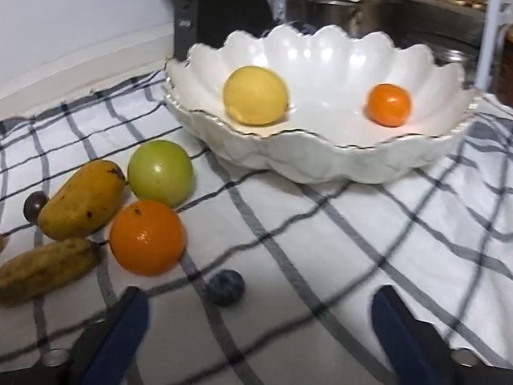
Q: Which side of the dark plum, left or right from the camera's view, is farther from the green apple for a hand to reach in?
A: Left.
Q: With x increasing toward the image's left edge, which of the big orange located at (146, 238) or the yellow lemon has the larger x?
A: The big orange.
Q: By the rule that equal-sized things look smaller with distance, which of two equal-sized objects at these positions would seem smallest, the big orange located at (146, 238) or the small orange located at (387, 104)?
A: The small orange.
Q: Which side of the dark plum, left or right in the camera view, faces away from the small orange located at (387, 104)?
A: Left.
Q: Project the centers of the small orange located at (387, 104) and the spotted banana onto the image's horizontal axis. Which end of the resulting interval, left or right, comes from the small orange located at (387, 104)?
A: Right.
Q: Should I advise someone starting from the green apple to search to the right in the image for the spotted banana?
A: No.
